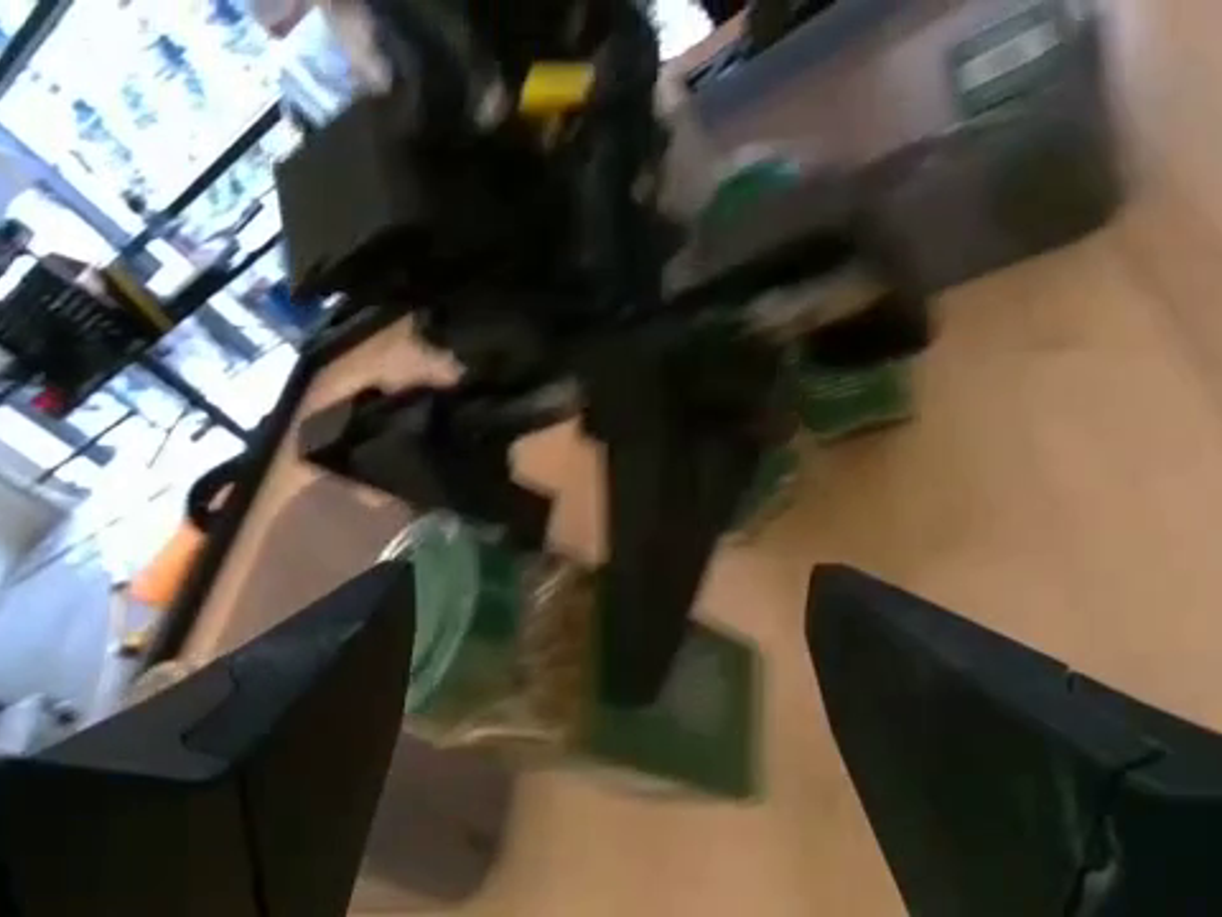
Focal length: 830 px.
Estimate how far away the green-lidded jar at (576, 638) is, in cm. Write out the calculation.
Real span ≈ 3.9 cm
Endpoints: (551, 763), (591, 571)
Apparent span = sqrt((591 - 551)^2 + (763 - 571)^2) = 196 px
Depth = focal length * real span / apparent span = 830 * 3.9 / 196 = 16.5 cm
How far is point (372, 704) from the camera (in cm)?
9.1
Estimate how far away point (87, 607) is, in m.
3.003
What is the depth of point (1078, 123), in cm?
30.4
